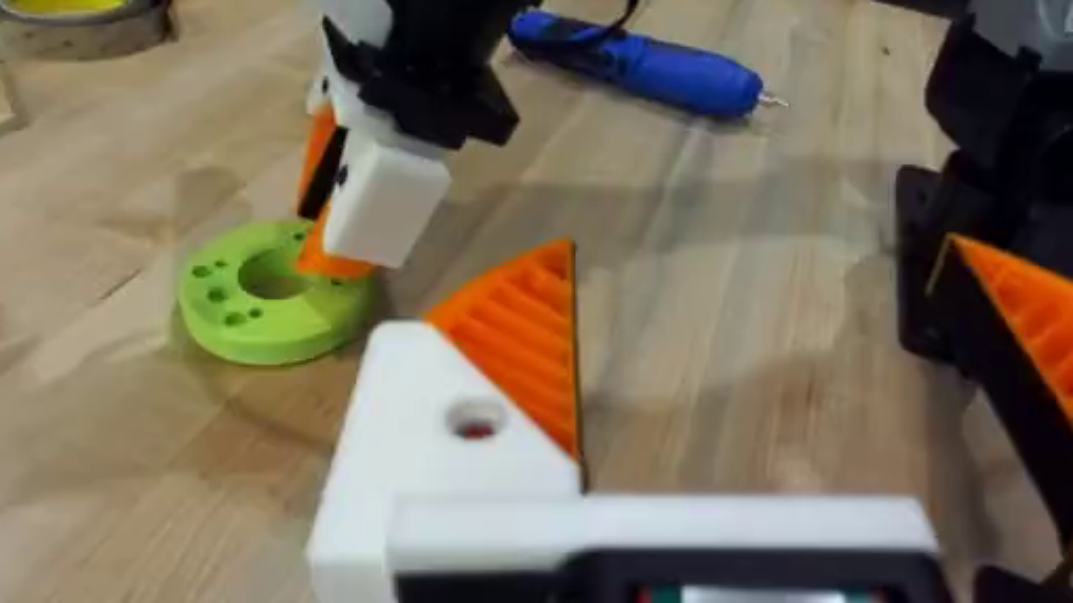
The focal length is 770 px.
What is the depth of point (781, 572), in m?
0.10
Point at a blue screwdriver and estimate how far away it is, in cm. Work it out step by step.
Position in the image: (684, 76)
Opposite edges: (640, 94), (653, 41)
Apparent span = sqrt((653 - 640)**2 + (94 - 41)**2) = 55 px
True span ~ 4.1 cm
Distance from the camera = focal length * true span / apparent span = 770 * 4.1 / 55 = 57.4 cm
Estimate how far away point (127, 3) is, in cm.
55.7
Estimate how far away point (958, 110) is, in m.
0.40
